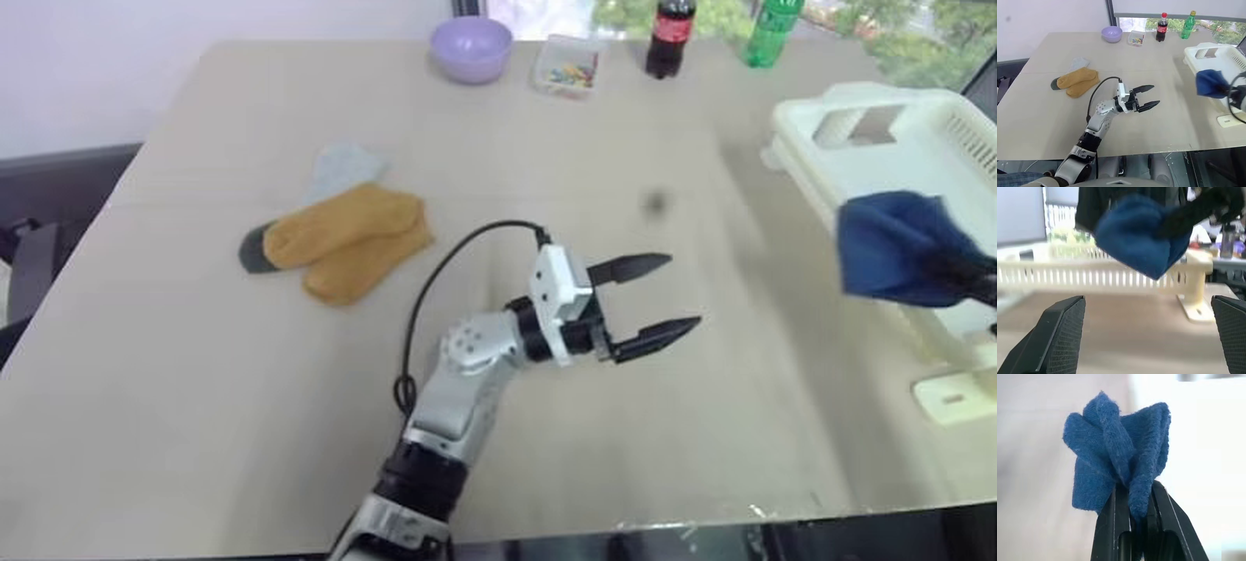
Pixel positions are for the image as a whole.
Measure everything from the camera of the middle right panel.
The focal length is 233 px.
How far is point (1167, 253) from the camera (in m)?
0.27
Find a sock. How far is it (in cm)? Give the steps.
Position in the image: (1137, 233)
Endpoints: (1104, 213), (1182, 255)
Apparent span = √((1182 − 1104)² + (255 − 213)²) = 89 px
Real span ≈ 10.4 cm
Depth = focal length × real span ÷ apparent span = 233 × 10.4 ÷ 89 = 27.2 cm
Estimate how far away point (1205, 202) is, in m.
0.26
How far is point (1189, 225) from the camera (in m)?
0.26
